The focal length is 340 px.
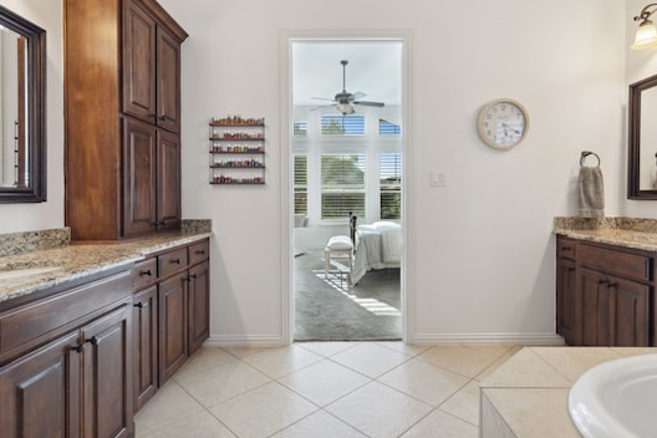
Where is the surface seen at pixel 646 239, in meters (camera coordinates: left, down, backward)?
(-1.89, 0.12, -1.91)

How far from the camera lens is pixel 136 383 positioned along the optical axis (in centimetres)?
174

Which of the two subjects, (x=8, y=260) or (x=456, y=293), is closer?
(x=8, y=260)

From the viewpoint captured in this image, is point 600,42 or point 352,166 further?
point 352,166

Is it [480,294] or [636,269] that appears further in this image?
[480,294]

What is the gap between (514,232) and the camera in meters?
2.51

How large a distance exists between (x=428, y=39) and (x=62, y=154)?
2.47 meters

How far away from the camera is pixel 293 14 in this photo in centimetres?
247

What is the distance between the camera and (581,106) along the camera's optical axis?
244 cm

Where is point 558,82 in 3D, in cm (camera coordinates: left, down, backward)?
(-175, -104, -243)

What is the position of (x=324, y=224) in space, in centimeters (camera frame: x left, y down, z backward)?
(6, 9, -653)

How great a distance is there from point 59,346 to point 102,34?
5.36 ft

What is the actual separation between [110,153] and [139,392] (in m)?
1.25

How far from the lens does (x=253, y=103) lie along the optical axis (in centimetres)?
252

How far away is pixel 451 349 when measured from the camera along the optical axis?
8.24 feet

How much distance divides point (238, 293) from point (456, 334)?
1.68m

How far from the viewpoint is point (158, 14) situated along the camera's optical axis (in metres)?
2.15

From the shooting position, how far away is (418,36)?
2442 millimetres

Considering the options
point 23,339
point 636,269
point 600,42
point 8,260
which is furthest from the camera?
point 600,42

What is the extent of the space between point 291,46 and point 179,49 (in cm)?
82

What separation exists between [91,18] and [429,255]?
258 centimetres

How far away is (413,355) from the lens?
241 cm

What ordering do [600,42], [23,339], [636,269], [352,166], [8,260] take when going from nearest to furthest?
[23,339] < [8,260] < [636,269] < [600,42] < [352,166]
